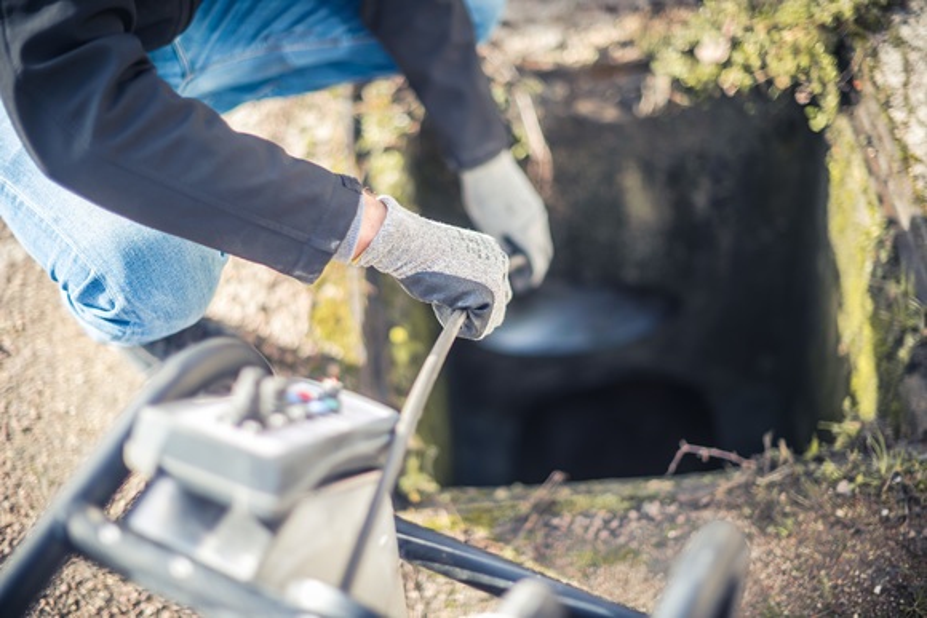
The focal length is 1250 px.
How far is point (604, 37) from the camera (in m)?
1.642
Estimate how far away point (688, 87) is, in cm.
162.9
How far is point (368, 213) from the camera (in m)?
1.086
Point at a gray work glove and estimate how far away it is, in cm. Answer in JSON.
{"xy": [443, 267], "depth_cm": 110.1}
